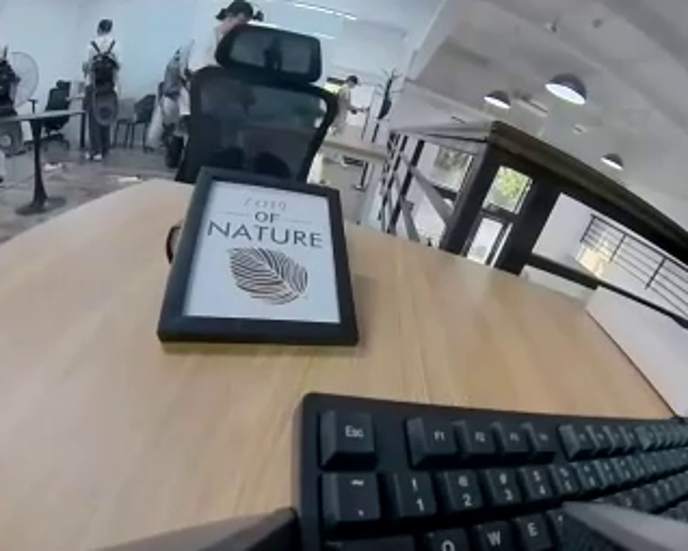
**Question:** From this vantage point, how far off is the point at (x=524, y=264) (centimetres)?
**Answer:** Approx. 69.5 centimetres.

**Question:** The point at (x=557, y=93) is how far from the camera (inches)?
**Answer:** Approx. 129.8 inches.

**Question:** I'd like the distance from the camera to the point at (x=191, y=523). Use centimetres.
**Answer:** Approx. 12.2 centimetres.

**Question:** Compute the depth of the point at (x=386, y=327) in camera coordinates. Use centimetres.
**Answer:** Approx. 30.9 centimetres.

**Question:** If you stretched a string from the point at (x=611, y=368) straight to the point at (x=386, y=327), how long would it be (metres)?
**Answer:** Approx. 0.330 metres.

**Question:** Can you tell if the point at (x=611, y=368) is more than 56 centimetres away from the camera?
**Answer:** No.

